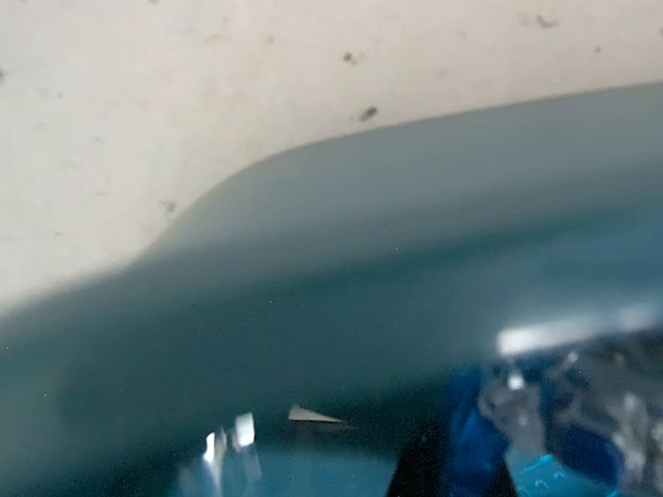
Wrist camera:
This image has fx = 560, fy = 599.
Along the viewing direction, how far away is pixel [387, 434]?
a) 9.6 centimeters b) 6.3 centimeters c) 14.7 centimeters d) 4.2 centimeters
a
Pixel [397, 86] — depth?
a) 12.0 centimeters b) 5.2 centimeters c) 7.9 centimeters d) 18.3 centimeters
c
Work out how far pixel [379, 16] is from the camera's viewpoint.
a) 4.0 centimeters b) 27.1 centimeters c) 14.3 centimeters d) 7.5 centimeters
d
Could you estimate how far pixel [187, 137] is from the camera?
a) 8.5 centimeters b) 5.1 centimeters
a
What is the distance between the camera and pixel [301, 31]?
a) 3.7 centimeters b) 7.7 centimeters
b
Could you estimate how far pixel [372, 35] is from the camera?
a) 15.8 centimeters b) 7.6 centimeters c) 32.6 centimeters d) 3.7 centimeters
b
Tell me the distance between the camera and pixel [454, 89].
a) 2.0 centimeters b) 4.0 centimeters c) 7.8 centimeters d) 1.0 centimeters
c
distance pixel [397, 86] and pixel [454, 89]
0.8 centimeters.
